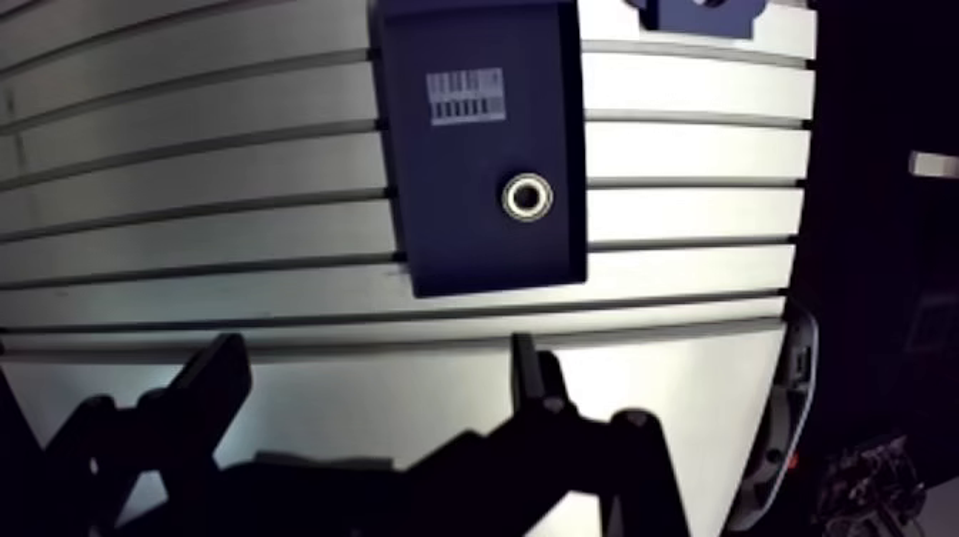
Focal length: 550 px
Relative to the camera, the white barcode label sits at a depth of thirty-five centimetres.
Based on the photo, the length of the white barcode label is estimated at five centimetres.
